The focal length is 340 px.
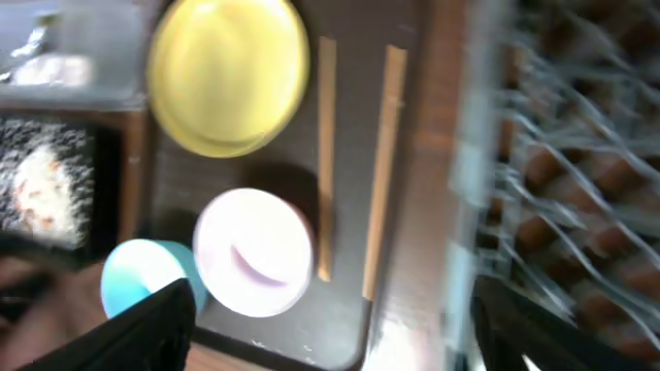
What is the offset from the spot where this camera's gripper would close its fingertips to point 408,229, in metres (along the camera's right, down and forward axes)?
(0.077, 0.008, 0.220)

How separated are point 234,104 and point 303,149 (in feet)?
0.31

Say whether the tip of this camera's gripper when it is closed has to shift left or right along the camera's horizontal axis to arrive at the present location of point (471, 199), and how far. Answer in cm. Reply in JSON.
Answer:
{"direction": "right", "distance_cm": 9.2}

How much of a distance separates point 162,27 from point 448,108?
0.32 meters

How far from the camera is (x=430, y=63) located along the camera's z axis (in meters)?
0.31

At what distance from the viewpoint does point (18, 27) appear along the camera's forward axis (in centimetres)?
46.1

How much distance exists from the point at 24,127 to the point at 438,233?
565 mm

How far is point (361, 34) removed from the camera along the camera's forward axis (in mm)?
322

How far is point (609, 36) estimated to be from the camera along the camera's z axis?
254 mm

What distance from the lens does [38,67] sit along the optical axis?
398 millimetres

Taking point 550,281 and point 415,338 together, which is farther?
point 415,338

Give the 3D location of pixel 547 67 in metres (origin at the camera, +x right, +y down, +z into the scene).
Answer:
(0.176, -0.093, 0.264)

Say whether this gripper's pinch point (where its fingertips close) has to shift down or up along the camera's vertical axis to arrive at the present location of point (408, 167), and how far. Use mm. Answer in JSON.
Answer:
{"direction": "up", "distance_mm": 50}

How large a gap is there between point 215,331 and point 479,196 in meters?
0.33

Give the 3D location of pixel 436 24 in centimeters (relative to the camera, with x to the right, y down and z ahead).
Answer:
(10.0, -14.6, 30.3)

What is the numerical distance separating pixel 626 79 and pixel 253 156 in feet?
1.07

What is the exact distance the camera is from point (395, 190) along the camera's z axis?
0.31 meters

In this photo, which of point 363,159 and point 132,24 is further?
point 132,24

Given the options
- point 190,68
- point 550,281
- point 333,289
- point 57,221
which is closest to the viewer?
point 550,281

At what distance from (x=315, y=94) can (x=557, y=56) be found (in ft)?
0.69

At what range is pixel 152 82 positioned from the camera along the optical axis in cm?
37.4

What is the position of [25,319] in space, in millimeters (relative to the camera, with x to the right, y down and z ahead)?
(-429, 194, 473)

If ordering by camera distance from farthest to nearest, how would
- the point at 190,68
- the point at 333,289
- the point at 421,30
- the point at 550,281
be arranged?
the point at 190,68 → the point at 333,289 → the point at 421,30 → the point at 550,281

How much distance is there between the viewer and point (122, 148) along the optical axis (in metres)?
0.41

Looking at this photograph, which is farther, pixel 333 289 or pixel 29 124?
pixel 29 124

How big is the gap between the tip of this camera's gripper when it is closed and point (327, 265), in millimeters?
249

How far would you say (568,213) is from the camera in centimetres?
27.2
